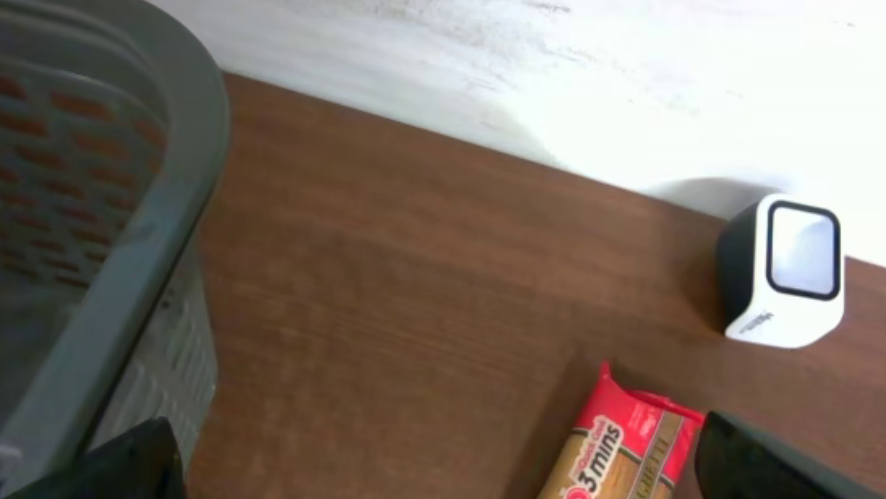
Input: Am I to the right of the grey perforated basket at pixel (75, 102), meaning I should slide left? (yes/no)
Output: yes
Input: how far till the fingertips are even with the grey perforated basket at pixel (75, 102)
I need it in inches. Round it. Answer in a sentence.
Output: The along-axis distance from the fingertips to the grey perforated basket at pixel (75, 102) works out to 7 in.
